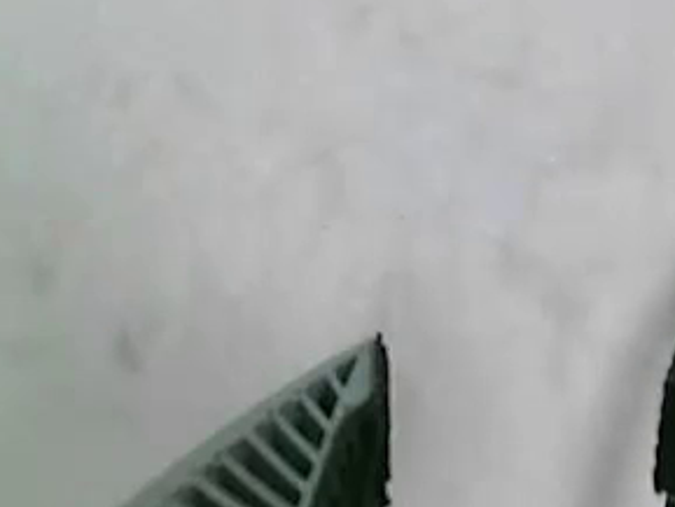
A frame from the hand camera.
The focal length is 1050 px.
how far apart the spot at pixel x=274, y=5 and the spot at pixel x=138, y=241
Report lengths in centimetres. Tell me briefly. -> Best guess: 6.1 centimeters.
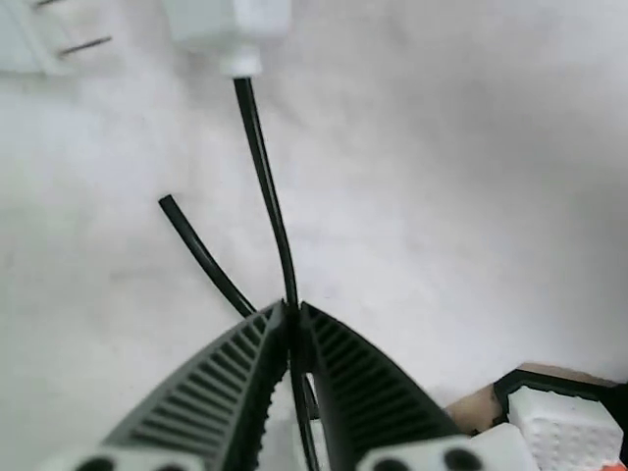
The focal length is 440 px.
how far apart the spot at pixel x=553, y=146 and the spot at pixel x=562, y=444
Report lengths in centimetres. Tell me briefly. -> Best guess: 12.8 centimeters.
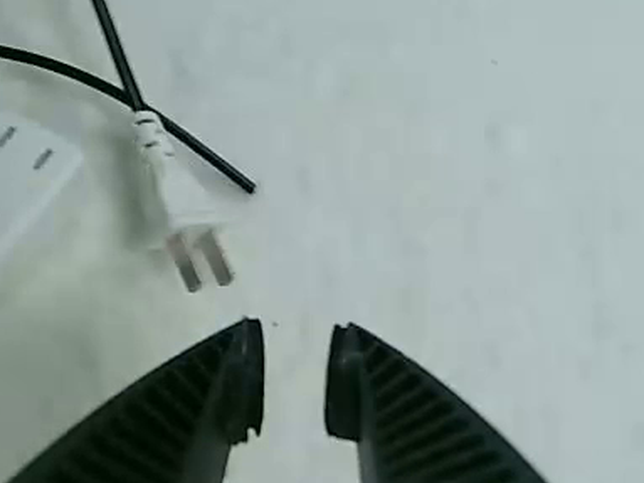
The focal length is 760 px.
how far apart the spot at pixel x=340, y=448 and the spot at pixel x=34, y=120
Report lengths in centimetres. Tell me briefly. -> Best guess: 13.2 centimeters.
